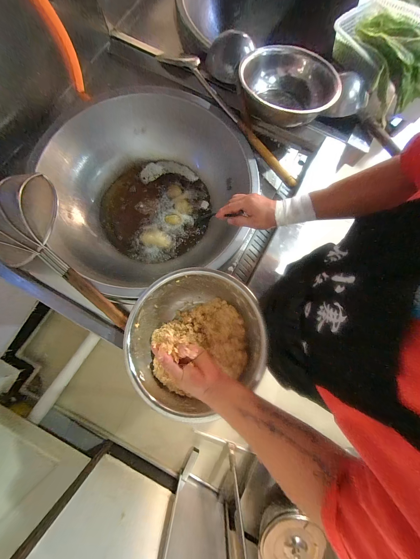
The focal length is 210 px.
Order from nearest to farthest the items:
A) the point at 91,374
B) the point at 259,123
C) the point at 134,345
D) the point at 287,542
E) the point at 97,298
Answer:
the point at 134,345
the point at 97,298
the point at 259,123
the point at 287,542
the point at 91,374

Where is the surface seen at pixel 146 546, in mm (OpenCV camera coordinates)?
(-274, 1141, 906)

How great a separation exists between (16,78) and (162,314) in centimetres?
104.1

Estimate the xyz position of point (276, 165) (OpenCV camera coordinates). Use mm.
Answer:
(233, -400, 741)

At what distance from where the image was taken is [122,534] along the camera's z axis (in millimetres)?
879

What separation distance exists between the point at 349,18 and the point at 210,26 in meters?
0.695

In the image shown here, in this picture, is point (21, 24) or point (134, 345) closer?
point (134, 345)

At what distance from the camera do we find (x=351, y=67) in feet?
2.544

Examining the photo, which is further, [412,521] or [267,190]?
[267,190]

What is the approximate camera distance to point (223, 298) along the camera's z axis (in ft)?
2.122

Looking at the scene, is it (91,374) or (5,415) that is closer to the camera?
(5,415)

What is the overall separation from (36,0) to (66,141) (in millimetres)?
343

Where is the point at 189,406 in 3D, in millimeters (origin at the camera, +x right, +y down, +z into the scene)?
(-50, 312, 518)

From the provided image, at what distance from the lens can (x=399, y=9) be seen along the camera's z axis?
761 millimetres

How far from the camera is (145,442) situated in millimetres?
1285

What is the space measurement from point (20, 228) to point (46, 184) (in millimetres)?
174

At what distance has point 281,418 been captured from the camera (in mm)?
352

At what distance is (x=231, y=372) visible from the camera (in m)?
0.549

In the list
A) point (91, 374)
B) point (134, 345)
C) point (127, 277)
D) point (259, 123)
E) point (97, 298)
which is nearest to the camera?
point (134, 345)

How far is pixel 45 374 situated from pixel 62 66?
1530mm

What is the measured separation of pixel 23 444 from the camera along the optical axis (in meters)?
0.985

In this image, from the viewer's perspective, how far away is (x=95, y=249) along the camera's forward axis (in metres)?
0.773

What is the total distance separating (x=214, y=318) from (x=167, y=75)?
985 millimetres
